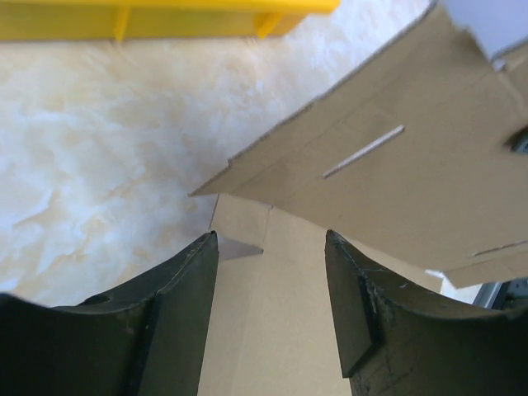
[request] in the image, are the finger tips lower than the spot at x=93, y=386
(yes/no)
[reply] No.
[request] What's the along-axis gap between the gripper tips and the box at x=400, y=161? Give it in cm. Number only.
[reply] 4.4
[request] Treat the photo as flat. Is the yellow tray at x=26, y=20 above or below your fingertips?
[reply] Above.
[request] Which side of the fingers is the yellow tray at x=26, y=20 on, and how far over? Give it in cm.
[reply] left by 13.2
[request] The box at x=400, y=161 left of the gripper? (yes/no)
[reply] No.
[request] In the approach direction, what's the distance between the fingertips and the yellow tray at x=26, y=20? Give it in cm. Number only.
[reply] 10.2
